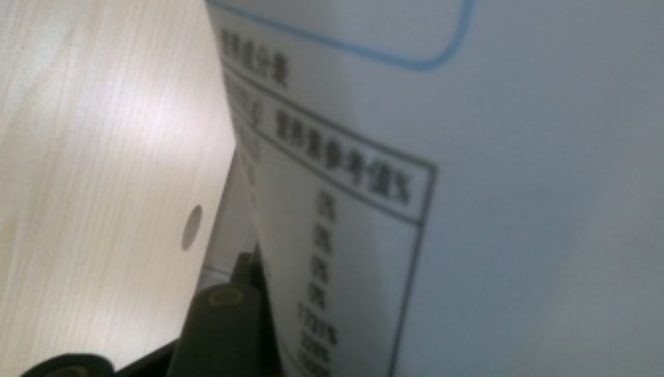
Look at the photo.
What depth does the camera see the spot at pixel (138,53) at, in centimetres?
23.5 cm
Of the two, the spot at pixel (110,77) and the spot at pixel (4,244), which one is farther back?
The spot at pixel (110,77)
Which is more close to camera, the spot at pixel (122,283) or the spot at pixel (30,183)?
The spot at pixel (30,183)
Is the spot at pixel (126,336) located more distant from the camera compared to the spot at pixel (22,254)?
Yep
How far is the spot at pixel (4,244) from the spot at pixel (22,254), in centimetres?
1.4 cm
How far apart are the spot at pixel (126,336) and the spot at pixel (138,53) in real space, point to point, in centimetres?
22.8 cm
Not the pixel distance, the real one: how far is the spot at pixel (110,77) from the spot at pixel (122,283), in centimetres?
15.5 cm
